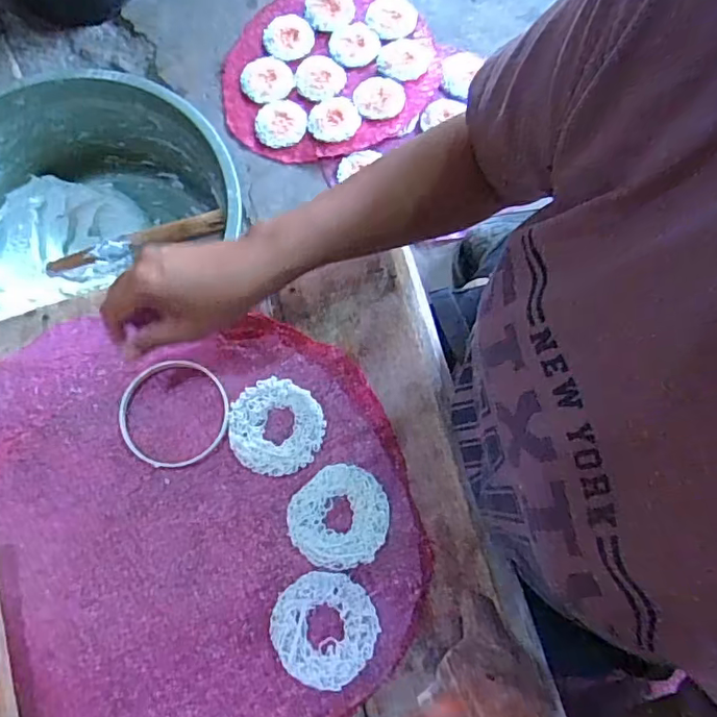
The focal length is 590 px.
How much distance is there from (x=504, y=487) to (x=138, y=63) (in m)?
0.957

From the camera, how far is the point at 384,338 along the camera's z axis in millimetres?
526

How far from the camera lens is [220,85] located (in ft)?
3.213

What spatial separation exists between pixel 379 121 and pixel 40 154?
504mm

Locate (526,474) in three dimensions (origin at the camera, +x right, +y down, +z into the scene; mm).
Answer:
(100, 69, 349)

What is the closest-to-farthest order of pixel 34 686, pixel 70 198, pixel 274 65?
pixel 34 686 < pixel 70 198 < pixel 274 65

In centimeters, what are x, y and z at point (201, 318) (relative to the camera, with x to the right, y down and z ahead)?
(-11.5, -2.9, 43.0)

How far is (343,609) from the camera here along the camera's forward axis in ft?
1.503

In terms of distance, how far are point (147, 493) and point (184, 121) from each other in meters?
0.511

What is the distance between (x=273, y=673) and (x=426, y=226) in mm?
370

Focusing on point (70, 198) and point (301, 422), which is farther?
point (70, 198)

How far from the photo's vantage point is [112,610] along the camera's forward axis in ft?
1.502

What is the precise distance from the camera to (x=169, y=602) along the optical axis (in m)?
0.462

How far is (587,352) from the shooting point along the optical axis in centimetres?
31.1

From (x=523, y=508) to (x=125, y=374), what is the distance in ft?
1.126

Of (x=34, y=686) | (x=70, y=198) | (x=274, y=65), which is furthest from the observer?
(x=274, y=65)

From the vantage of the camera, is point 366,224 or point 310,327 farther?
point 310,327

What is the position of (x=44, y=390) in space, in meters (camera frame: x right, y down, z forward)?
(-0.267, 0.027, 0.499)

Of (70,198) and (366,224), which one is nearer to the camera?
(366,224)

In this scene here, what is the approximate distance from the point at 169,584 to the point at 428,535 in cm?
21.1

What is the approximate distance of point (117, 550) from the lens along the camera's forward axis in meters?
0.471

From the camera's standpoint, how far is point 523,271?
0.341 meters

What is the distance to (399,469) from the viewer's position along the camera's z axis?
49.4 cm
